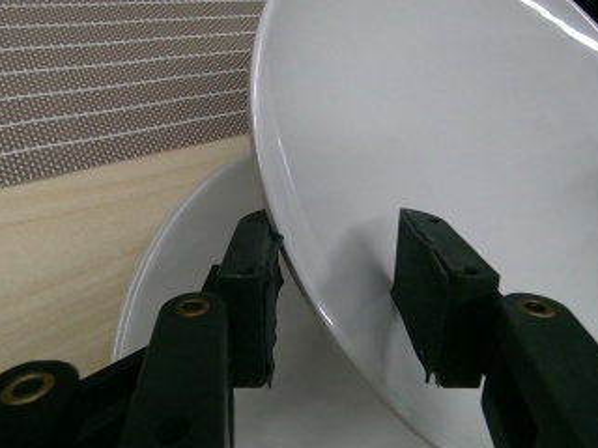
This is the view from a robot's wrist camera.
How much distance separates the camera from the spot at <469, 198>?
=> about 13.9 centimetres
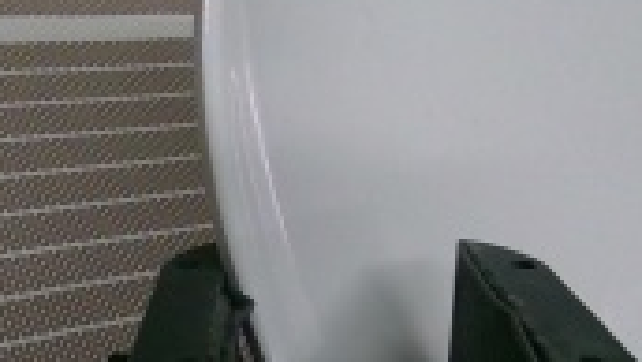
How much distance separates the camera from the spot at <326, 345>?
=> about 9.5 centimetres
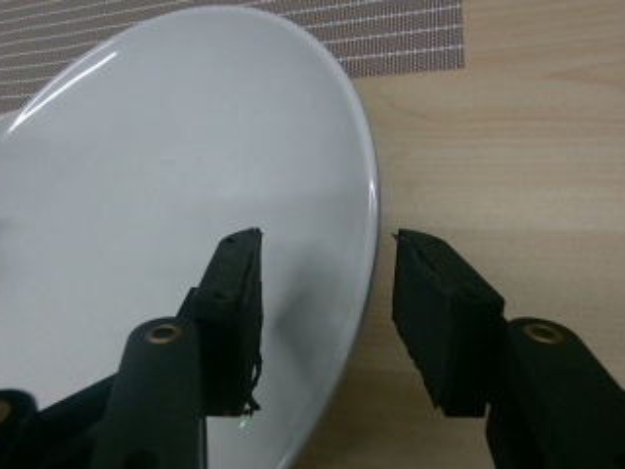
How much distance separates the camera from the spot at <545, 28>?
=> about 18.5 centimetres
